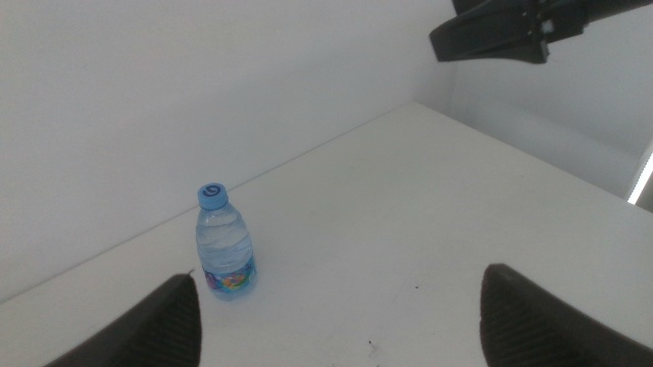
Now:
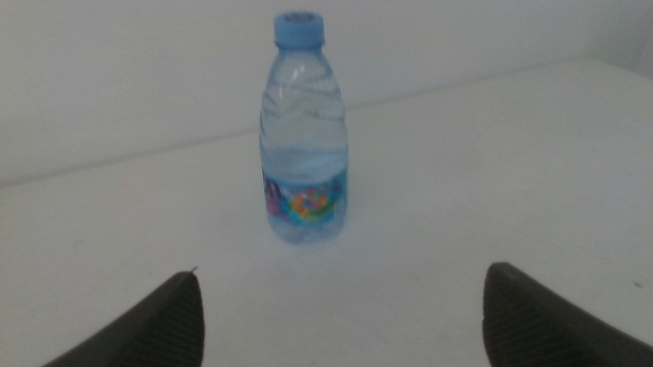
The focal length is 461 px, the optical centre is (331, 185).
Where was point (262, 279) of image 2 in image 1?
[214, 329]
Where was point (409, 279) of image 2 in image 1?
[298, 311]
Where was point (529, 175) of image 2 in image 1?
[367, 221]
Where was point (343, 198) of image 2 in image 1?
[253, 270]
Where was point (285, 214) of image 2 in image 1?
[220, 288]
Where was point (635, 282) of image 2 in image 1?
[417, 288]
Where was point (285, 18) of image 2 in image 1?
[204, 193]
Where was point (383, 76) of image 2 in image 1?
[270, 154]
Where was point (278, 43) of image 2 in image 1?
[200, 207]
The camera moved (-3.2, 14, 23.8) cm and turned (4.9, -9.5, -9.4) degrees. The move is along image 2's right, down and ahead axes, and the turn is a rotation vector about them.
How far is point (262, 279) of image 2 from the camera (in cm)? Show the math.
Same point in image 1: (214, 329)
Lens distortion: small
Without the rotation = (214, 329) rotated by (-4.9, 9.5, 9.4) degrees = (265, 353)
Parallax in y = 353 − 279 = 74 px
Pixels from centre = 353 − 185 = 168 px
Depth = (focal length × move down − pixels from centre × move ahead) / parallax = (461 × 14 − 168 × 23.8) / 74 = (6454 − 3998.4) / 74 = 2455.6 / 74 = 33.2 cm
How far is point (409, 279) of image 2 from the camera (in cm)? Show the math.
Same point in image 1: (298, 311)
Lens distortion: small
Without the rotation = (298, 311) rotated by (-4.9, 9.5, 9.4) degrees = (350, 353)
Parallax in y = 353 − 279 = 74 px
Pixels from centre = 353 − 185 = 168 px
Depth = (focal length × move down − pixels from centre × move ahead) / parallax = (461 × 14 − 168 × 23.8) / 74 = (6454 − 3998.4) / 74 = 2455.6 / 74 = 33.2 cm
